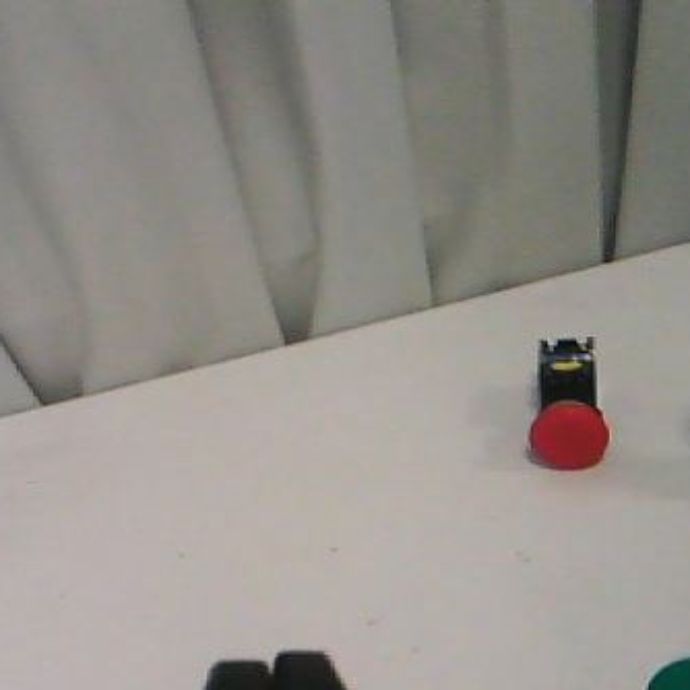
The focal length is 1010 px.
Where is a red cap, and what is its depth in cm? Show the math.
Pixel: (569, 434)
Edge pixels: (529, 434), (608, 434)
Apparent size = 608 - 529 = 79 px
Real size ≈ 3.7 cm
Distance = focal length × real size / apparent size = 1010 × 3.7 / 79 = 47.3 cm
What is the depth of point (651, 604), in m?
0.432
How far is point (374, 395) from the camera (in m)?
0.598
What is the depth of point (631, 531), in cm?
46.9
